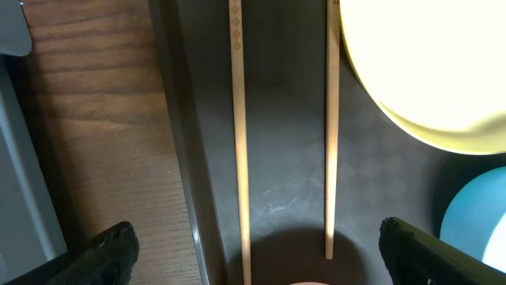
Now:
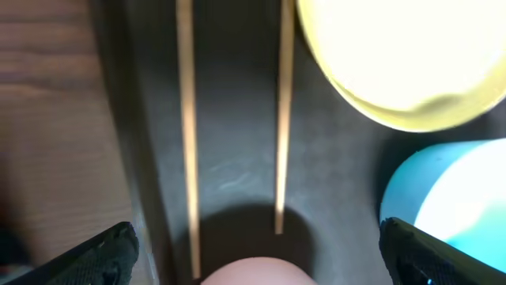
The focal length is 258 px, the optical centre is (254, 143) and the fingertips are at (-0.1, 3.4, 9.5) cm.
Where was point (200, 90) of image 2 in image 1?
[251, 121]
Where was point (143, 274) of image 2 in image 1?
out of view
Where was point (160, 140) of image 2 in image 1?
[215, 167]
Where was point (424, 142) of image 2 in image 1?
[487, 165]
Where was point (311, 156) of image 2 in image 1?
[360, 181]
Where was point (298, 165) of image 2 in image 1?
[347, 190]
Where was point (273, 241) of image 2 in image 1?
[324, 267]
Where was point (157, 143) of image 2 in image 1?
[212, 169]
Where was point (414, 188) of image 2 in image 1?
[478, 214]
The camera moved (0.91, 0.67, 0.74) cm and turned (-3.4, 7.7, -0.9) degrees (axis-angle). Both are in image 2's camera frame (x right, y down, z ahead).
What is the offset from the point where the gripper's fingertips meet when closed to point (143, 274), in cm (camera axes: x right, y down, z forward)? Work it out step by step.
In image 1: out of view, so can't triangulate
Depth by eye ≈ 17.0 cm
Right of the camera = (x - centre x) × depth / focal length = (143 - 254) × 17.0 / 258 = -7.3 cm
Down from the camera = (y - centre y) × depth / focal length = (274 - 143) × 17.0 / 258 = 8.6 cm
Offset = (right, down, depth) - fingertips = (-7.3, 8.6, 17.0) - (-0.1, 3.4, 9.5) = (-7.2, 5.2, 7.5) cm
Between the fingers? no
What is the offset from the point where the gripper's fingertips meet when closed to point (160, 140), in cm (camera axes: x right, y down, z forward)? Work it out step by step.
In image 1: (215, 167)
Lens distortion: small
With the camera's turn undone = (215, 167) rotated by (3.4, -7.7, 0.9) degrees = (179, 151)
Disparity in x = 179 - 160 = 19 px
Pixels from centre = 179 - 254 = -75 px
Depth = (focal length × move right - pixels from centre × move ahead) / disparity = (258 × 0.91 - (-75) × 0.74) / 19 = (234.78 - (-55.5)) / 19 = 290.28 / 19 = 15.3 cm
Right of the camera = (x - centre x) × depth / focal length = (160 - 254) × 15.3 / 258 = -5.6 cm
Down from the camera = (y - centre y) × depth / focal length = (140 - 143) × 15.3 / 258 = -0.2 cm
Offset = (right, down, depth) - fingertips = (-5.6, -0.2, 15.3) - (-0.1, 3.4, 9.5) = (-5.5, -3.6, 5.8) cm
Between the fingers? no
